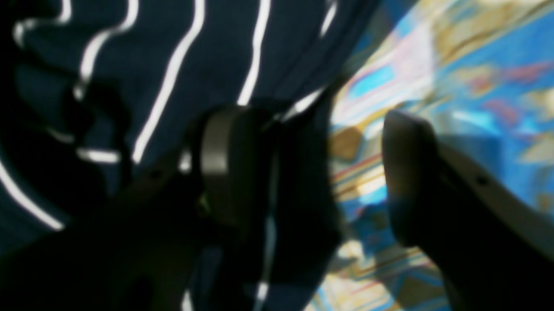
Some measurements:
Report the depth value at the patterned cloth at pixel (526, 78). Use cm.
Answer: 10.3
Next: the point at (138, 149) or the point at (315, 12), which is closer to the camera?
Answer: point at (315, 12)
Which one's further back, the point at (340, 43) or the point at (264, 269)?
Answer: point at (264, 269)
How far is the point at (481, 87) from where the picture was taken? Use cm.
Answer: 10.7
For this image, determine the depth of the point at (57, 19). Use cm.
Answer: 12.6
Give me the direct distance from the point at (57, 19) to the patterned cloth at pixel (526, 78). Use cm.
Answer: 16.9
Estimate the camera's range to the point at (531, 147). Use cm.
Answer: 10.8
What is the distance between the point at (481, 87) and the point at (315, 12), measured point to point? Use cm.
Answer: 6.4
